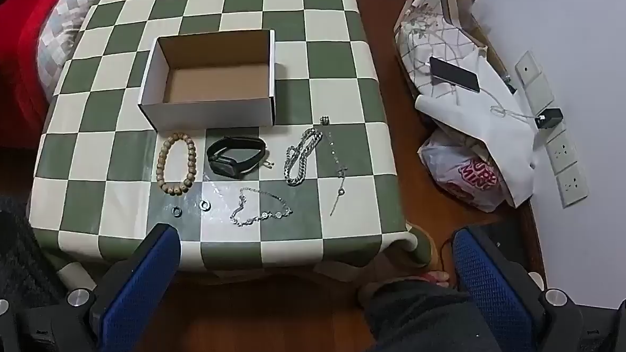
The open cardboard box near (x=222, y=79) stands 0.07 metres high.
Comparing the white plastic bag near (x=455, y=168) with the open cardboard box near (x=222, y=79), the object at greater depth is the white plastic bag.
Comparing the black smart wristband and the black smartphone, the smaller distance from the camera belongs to the black smart wristband.
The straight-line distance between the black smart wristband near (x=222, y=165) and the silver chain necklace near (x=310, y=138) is 0.13 metres.
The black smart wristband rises 0.03 metres from the table.
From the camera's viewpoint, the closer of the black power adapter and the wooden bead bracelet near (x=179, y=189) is the wooden bead bracelet.
